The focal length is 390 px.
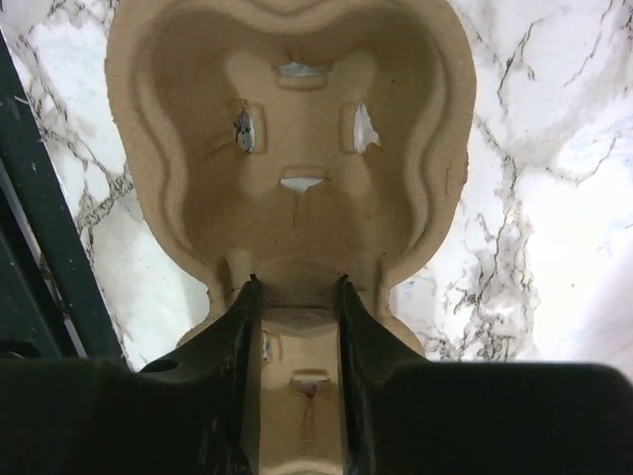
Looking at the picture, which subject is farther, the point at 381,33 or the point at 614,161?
the point at 614,161

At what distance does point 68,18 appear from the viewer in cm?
14.1

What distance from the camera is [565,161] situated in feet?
0.536

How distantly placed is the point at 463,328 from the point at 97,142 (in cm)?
19.4

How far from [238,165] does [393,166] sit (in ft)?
0.208

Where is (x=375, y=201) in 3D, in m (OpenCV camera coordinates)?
(0.021, -0.014, 0.147)

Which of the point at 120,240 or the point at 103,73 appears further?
the point at 120,240

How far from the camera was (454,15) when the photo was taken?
0.094 m

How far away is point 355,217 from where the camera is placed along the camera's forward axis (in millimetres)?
150

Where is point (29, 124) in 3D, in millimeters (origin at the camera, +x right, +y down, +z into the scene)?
(-121, -48, 160)

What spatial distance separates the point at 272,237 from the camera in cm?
14.7

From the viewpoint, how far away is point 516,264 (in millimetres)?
186

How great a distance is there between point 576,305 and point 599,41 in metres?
0.123

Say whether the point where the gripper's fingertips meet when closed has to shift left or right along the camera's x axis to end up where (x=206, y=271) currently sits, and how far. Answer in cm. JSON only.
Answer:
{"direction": "left", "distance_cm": 3.2}

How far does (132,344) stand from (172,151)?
0.140 metres

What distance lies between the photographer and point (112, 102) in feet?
0.344

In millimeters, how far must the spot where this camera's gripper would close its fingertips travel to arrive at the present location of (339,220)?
31

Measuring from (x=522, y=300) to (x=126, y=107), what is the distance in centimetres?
19.2

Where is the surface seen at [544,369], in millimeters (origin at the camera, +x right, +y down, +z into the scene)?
(20, 11, 33)

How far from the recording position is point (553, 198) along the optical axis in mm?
171

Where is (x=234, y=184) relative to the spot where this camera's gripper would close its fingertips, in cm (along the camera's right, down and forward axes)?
(-2.7, -4.2, 0.6)

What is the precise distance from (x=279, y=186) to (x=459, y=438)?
0.141m

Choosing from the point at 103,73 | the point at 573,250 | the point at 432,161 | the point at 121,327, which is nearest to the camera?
the point at 432,161

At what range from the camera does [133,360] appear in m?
0.216

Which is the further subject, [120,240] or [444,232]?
[120,240]

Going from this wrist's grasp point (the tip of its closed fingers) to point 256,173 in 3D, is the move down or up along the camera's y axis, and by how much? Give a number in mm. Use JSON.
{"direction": "up", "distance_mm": 47}

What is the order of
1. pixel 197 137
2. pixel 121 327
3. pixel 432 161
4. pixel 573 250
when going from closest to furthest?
pixel 432 161 < pixel 197 137 < pixel 573 250 < pixel 121 327
